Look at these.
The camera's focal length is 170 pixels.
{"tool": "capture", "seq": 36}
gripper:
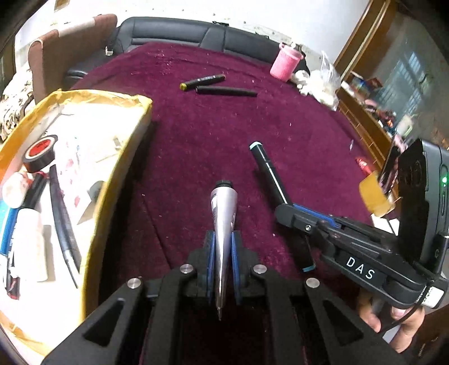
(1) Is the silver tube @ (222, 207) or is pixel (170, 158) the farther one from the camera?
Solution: Pixel (170, 158) lies farther out.
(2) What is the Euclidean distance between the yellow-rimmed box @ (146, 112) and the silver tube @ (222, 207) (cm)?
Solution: Around 14.5 cm.
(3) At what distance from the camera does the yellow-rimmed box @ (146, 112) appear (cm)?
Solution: Somewhere near 17.3 cm.
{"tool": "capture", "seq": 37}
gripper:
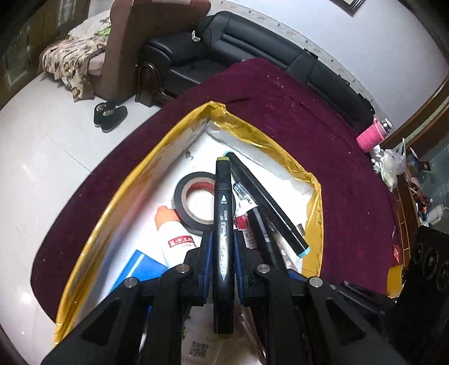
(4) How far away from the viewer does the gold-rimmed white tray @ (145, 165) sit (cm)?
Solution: About 11.3 cm.
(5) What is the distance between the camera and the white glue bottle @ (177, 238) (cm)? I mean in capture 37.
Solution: Roughly 11.5 cm from the viewpoint.
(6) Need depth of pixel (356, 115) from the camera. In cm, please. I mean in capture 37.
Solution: It's 114.1 cm away.
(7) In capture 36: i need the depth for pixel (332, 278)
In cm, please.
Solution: About 16.3 cm.
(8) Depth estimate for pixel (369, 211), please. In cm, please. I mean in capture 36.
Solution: Approximately 26.8 cm.
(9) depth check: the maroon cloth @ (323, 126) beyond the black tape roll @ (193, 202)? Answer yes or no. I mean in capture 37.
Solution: Yes
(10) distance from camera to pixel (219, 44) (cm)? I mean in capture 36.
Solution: Looks like 102.9 cm.
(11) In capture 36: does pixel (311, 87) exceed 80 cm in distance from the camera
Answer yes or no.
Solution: No
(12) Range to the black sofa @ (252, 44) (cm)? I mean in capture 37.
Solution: About 99.6 cm from the camera.
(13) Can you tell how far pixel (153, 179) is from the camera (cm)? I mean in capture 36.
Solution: It's roughly 16.8 cm from the lens.
